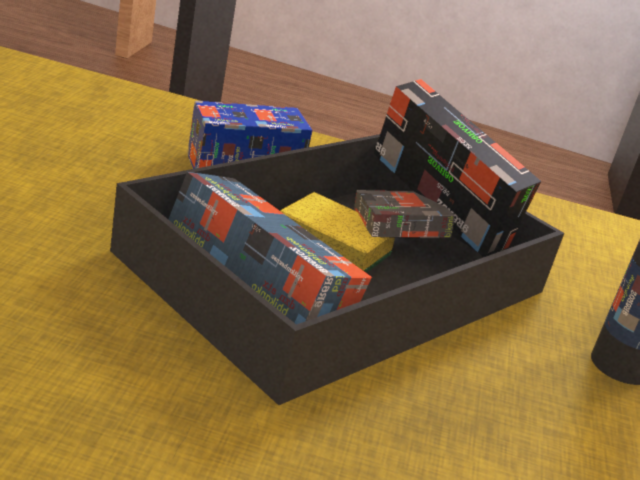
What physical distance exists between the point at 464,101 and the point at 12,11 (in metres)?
1.868

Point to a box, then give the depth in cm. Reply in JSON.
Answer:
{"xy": [266, 248], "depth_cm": 79.3}

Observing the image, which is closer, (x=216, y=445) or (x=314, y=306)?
(x=216, y=445)

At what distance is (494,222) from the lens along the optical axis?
36.47 inches

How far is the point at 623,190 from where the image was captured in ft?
10.018

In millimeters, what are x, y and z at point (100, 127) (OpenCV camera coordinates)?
(-273, -140, 1129)

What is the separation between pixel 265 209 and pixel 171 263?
0.347 feet

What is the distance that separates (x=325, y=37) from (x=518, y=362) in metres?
2.998

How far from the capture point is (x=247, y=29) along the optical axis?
12.457ft

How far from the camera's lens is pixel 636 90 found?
3.392 m

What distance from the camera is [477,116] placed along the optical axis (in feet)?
11.910

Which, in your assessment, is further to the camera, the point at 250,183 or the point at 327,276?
the point at 250,183

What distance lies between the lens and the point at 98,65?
3.361 metres

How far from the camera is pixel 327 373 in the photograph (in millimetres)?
764

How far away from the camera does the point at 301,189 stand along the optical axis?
1031 millimetres

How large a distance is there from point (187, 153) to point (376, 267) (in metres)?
0.301

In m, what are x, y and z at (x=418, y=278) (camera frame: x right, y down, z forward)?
(0.104, 0.040, 0.953)

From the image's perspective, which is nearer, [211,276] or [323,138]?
[211,276]
